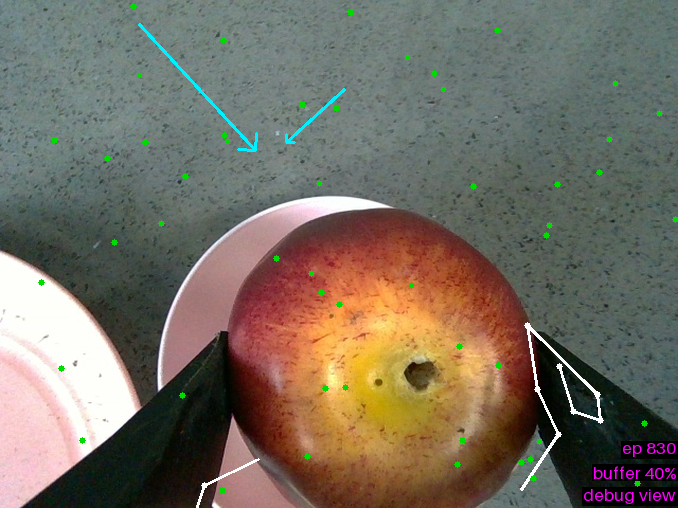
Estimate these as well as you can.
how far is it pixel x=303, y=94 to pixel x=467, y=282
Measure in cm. 18.7
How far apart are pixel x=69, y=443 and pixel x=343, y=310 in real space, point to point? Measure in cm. 14.6
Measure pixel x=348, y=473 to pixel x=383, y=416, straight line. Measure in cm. 1.2
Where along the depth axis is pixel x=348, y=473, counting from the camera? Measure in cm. 7.7
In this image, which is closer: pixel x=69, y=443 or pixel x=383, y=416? pixel x=383, y=416
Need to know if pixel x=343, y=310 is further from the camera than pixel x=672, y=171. No.
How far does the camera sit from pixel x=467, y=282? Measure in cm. 8.6
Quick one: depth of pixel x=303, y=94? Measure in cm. 23.9
